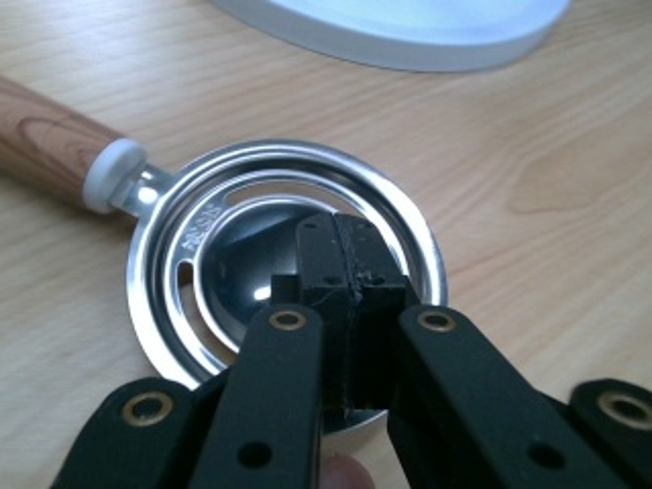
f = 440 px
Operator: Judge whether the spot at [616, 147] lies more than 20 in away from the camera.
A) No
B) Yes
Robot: A
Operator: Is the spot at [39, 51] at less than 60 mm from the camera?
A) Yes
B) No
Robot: B
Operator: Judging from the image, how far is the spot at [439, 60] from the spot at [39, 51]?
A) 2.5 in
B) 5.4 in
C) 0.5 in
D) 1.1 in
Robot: B
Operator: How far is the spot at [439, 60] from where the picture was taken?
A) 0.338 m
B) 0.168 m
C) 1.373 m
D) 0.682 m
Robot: B
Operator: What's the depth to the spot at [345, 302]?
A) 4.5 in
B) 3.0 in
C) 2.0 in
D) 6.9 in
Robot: B
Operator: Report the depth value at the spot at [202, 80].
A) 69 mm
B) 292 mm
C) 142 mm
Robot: C
